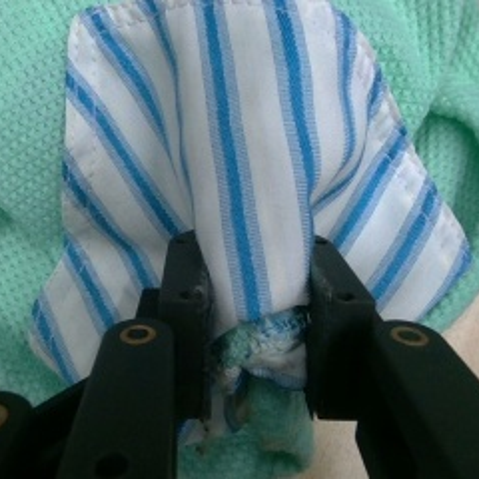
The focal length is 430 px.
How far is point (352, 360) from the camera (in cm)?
7.6
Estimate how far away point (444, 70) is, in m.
0.101
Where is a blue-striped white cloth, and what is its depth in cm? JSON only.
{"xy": [236, 138], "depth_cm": 8.5}
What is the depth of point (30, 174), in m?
0.095
